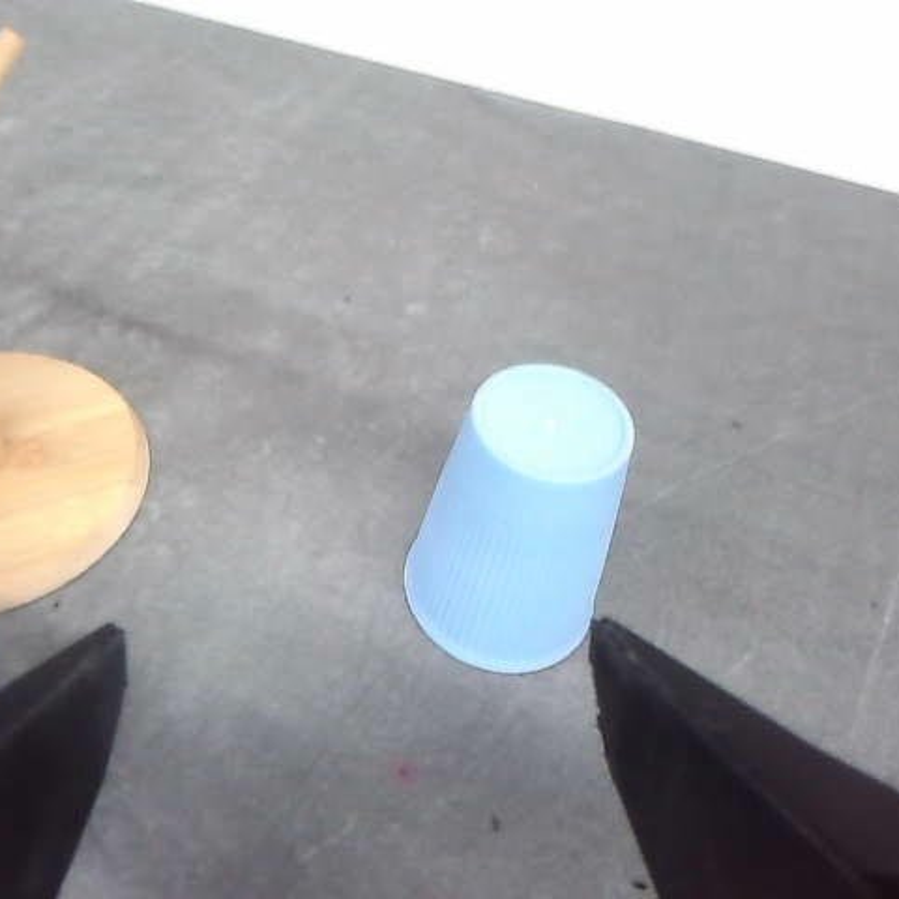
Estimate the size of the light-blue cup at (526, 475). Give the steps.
Physical size ≈ 12.5 cm
Opposite edges: (479, 666), (554, 366)
Apparent size = √((554 − 479)² + (666 − 366)²) = 309 px
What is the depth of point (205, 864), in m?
0.295
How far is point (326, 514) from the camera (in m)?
0.395
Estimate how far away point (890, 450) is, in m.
0.443
